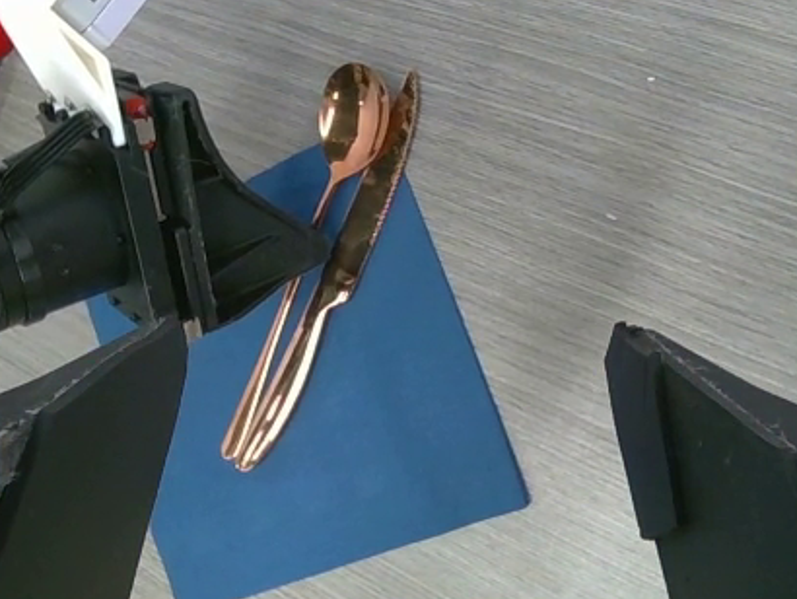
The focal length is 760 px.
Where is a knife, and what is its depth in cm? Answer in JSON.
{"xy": [374, 197], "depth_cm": 37.6}
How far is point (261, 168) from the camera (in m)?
0.403
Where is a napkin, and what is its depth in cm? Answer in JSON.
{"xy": [391, 458], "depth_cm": 36.5}
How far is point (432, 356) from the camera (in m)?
0.362
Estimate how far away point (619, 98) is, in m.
0.344
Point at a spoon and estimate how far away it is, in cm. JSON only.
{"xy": [356, 94], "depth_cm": 35.8}
